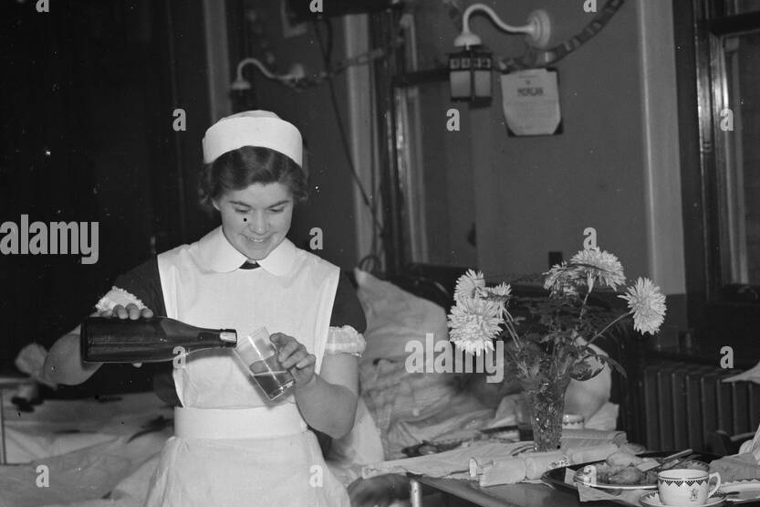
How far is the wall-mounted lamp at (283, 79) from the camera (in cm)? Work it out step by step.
Edges: (234, 74), (305, 70)
True size ≈ 36.8 cm
Size in the image = √((305 − 234)² + (74 − 70)²) = 71 px
Focal length ≈ 1260 px
Distance from the camera = focal length × true size / size in the image = 1260 × 36.8 / 71 = 653.1 cm
